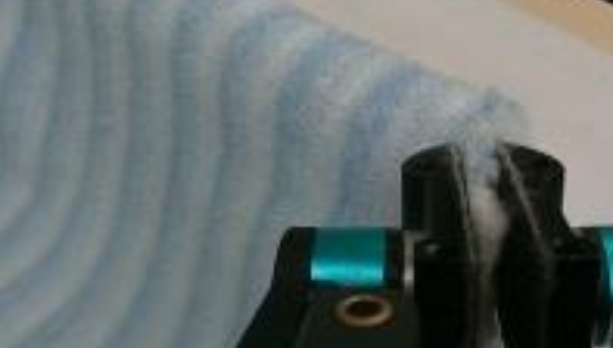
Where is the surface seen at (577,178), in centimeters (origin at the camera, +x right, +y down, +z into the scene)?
(9.9, 0.2, 23.7)

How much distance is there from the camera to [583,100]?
0.27m

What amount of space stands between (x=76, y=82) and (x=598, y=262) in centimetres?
16.6

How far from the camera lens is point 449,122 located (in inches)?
4.61

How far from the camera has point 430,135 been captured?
0.384ft

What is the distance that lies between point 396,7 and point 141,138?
0.17 metres

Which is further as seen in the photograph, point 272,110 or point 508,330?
point 272,110

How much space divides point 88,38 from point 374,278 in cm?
14.1

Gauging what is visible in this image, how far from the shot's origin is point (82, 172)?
21.0 centimetres

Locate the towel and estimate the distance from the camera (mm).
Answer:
(91, 135), 204 mm

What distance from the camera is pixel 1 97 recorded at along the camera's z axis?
0.23 metres

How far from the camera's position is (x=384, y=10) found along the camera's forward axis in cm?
31.7

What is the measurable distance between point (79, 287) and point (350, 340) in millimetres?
152

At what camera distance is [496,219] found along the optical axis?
0.322ft

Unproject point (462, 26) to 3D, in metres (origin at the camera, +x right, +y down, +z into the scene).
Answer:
(0.073, -0.069, 0.307)

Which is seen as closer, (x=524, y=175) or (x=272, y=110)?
(x=524, y=175)

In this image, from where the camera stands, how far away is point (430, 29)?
30.6cm

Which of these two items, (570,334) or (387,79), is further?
(387,79)
